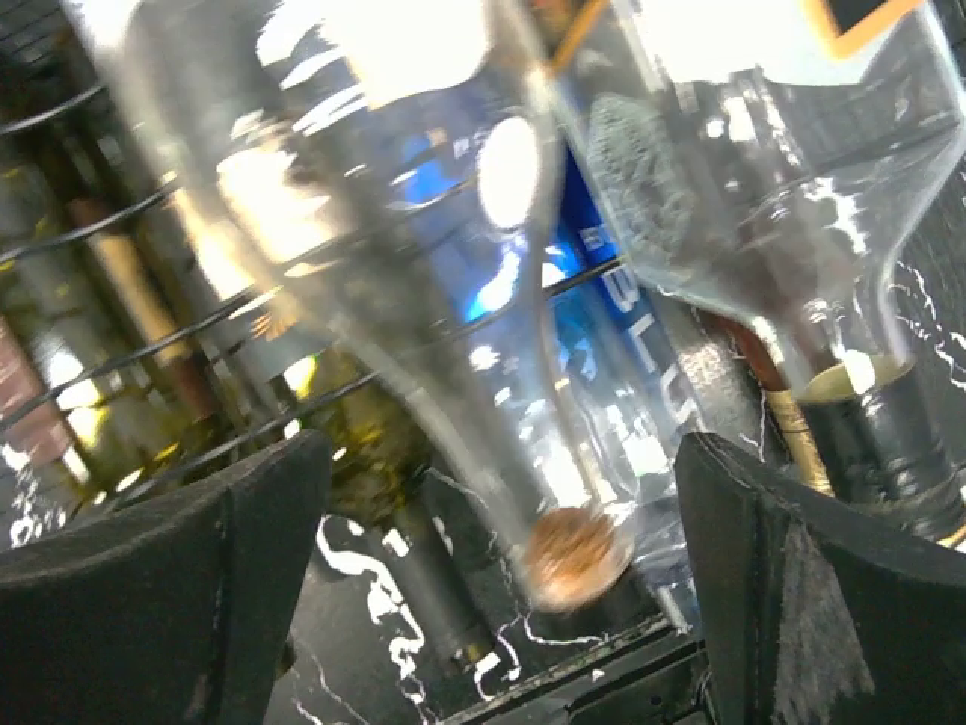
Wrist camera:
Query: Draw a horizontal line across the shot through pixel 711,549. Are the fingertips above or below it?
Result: Above
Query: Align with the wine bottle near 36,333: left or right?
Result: Left
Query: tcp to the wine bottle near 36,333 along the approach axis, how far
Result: 88 millimetres
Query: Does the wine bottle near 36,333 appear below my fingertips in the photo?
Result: No
